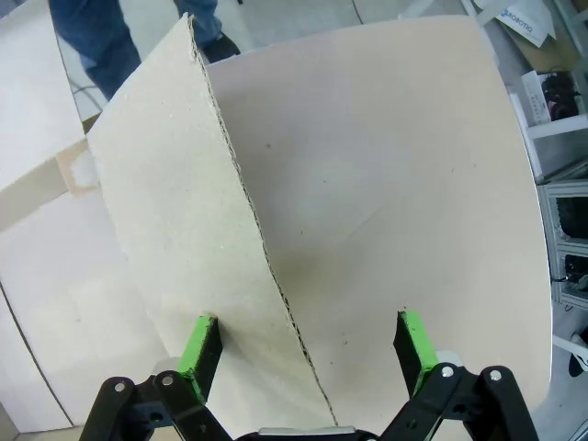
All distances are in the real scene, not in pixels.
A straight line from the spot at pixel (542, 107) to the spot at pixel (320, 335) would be 58 inches long.
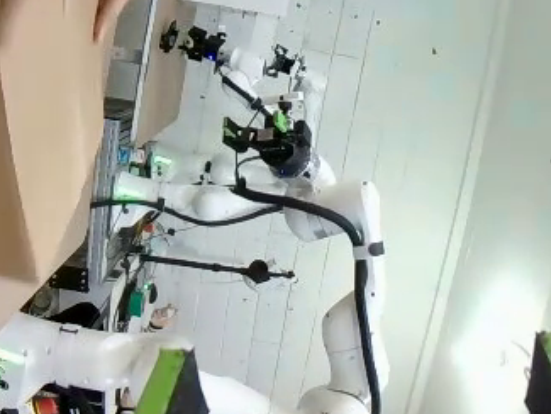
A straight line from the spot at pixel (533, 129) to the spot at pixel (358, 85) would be 41 inches long.
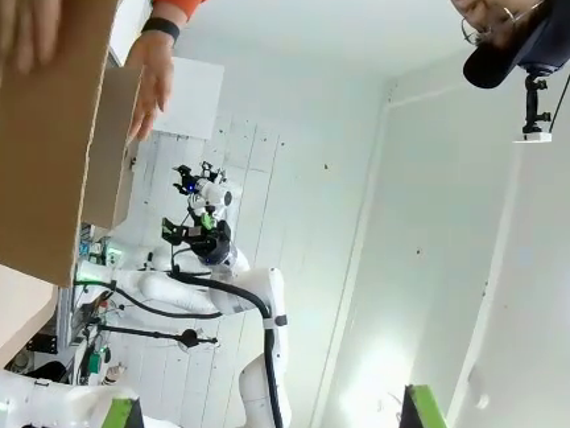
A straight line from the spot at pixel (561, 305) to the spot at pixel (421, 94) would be 70 inches long.
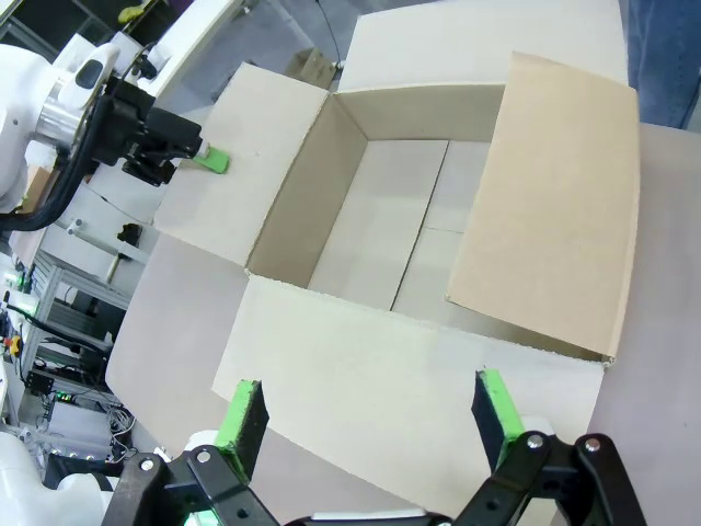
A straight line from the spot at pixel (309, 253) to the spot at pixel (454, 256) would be 7 inches long.
